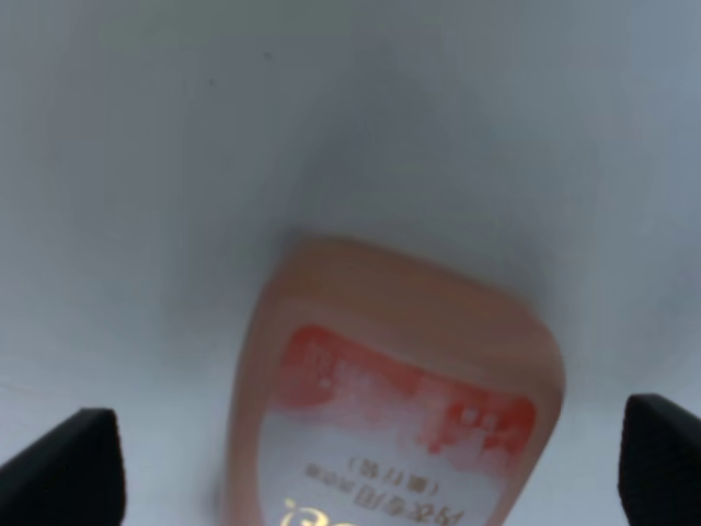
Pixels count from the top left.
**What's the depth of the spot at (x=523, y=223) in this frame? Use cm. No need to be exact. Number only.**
14

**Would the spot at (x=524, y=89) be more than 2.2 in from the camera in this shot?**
Yes

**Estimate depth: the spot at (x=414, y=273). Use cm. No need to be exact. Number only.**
14

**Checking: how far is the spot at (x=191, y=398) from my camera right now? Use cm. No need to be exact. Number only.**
15

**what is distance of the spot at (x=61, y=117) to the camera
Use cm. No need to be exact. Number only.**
14

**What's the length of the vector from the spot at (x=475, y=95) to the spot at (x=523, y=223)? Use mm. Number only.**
27

